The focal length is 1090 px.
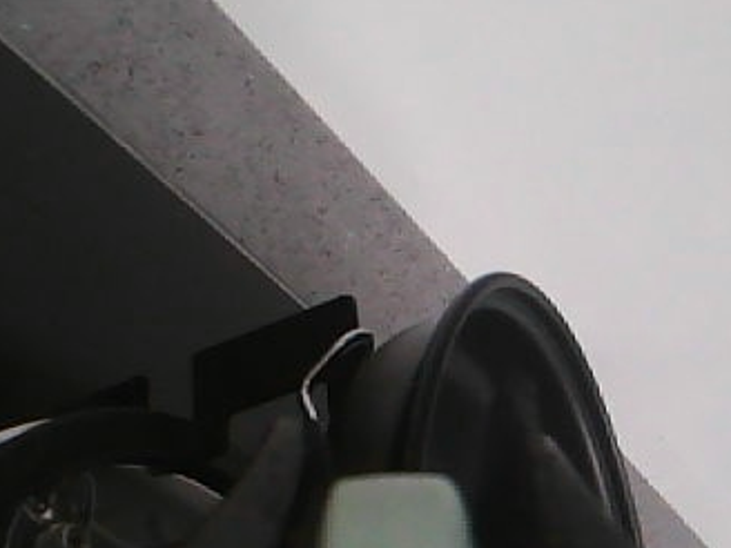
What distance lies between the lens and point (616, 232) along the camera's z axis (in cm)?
48.6

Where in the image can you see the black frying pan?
(518,419)

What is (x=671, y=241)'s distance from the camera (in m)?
0.489

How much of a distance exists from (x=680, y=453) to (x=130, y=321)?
0.419m

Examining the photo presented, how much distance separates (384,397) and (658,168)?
0.315m

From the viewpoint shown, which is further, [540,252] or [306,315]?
[540,252]

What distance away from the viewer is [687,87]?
41.9 centimetres

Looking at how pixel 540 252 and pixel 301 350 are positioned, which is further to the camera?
pixel 540 252

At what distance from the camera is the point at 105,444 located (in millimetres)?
253

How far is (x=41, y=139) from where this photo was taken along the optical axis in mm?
299

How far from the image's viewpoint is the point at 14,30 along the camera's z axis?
0.308 metres

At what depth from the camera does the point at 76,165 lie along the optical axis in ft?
1.010

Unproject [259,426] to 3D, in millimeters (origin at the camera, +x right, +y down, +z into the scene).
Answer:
(-26, 38, 273)

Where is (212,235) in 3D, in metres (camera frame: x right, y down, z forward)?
(-0.048, -0.012, 0.351)

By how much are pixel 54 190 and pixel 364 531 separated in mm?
219

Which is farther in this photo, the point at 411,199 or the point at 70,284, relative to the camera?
the point at 411,199

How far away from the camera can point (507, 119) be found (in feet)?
1.440

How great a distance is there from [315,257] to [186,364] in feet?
0.316
